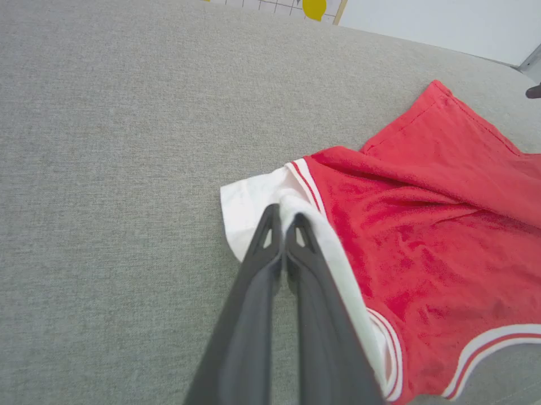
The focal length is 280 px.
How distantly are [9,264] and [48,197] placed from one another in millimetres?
44

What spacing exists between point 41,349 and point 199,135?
0.533 ft

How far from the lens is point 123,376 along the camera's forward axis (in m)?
0.145

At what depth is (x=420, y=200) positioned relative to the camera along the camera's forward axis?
223 millimetres

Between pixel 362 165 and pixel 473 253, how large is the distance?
0.120 meters

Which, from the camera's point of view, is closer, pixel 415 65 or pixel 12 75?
pixel 12 75

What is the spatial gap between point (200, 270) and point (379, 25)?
1.263 metres

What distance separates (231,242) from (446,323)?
16.4 centimetres

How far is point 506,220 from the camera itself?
24.6cm

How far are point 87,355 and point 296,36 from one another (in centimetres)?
37.3

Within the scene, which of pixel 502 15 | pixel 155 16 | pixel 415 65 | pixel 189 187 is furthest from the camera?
pixel 502 15

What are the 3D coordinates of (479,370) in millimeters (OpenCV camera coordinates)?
(157, 127, 199)

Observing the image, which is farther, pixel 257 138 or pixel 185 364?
pixel 257 138

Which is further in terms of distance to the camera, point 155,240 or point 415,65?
point 415,65

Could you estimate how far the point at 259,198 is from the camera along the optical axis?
0.637 ft

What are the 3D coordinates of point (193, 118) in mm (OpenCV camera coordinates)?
(-63, -69, 222)

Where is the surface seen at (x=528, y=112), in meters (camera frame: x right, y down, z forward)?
(0.406, -0.141, 0.406)

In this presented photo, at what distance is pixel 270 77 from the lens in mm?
273

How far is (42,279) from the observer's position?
15.2 cm

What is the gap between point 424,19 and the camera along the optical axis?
1.071 m

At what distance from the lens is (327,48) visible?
34.0 centimetres

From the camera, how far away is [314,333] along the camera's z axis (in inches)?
2.43

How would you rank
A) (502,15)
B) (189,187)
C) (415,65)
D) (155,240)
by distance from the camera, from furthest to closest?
(502,15) > (415,65) > (189,187) > (155,240)
